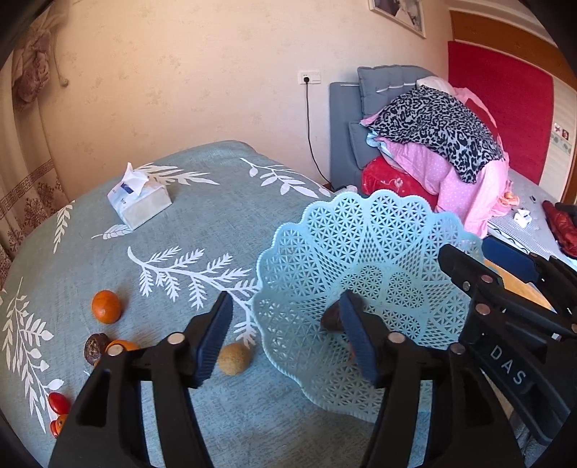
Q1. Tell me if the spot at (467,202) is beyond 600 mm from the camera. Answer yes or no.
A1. yes

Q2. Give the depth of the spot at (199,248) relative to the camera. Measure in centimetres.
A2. 27

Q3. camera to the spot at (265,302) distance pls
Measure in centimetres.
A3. 17

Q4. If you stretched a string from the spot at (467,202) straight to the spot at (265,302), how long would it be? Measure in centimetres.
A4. 115

